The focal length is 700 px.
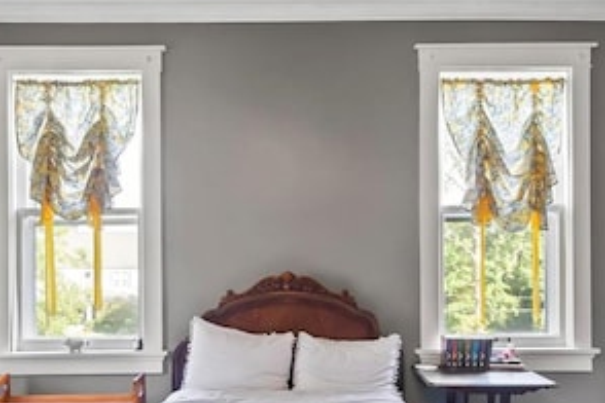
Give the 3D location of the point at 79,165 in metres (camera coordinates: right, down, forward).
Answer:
(-1.25, -0.20, 3.89)

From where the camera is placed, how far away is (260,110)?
3976 millimetres

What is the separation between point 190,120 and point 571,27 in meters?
2.23

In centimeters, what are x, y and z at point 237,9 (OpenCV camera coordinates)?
(-36, -106, 393)

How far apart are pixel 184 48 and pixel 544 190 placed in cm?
218

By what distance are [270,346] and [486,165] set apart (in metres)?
1.58

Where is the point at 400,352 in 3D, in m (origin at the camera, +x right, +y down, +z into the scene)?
(0.52, 0.82, 3.70)

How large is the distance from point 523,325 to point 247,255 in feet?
5.36

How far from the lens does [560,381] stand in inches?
153

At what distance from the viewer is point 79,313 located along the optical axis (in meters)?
3.91

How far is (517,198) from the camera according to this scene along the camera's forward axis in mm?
3929

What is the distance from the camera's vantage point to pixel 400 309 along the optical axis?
12.8 feet

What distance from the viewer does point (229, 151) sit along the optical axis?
3.95m

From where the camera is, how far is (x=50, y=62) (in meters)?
3.96

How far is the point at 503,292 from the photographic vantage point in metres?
3.99

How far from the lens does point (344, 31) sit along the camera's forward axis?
158 inches

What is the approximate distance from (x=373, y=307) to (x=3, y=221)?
214 cm

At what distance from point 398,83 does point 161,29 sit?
4.51 ft
